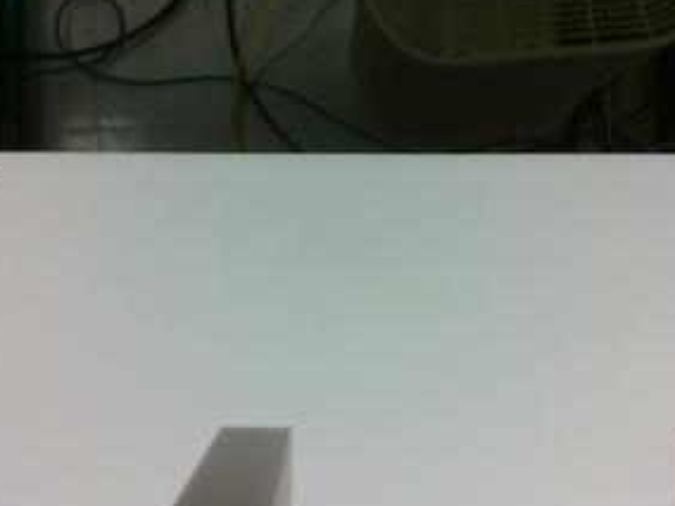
lens-to-point (217, 188) distance (millimeters) ... 313
estimated 3D distance, point (652, 36) to point (336, 67) (millimeters) ... 586
point (5, 269) depth estimate (millimeters) ... 311
point (652, 36) observed depth (millimeters) ... 826
point (448, 124) distance from viewpoint (millimeters) ... 1114
point (336, 67) range from camera (millimeters) ... 1285
direct distance point (217, 188)–point (448, 124) (millimeters) ... 847
viewer distance to point (293, 10) (millimeters) ... 1281
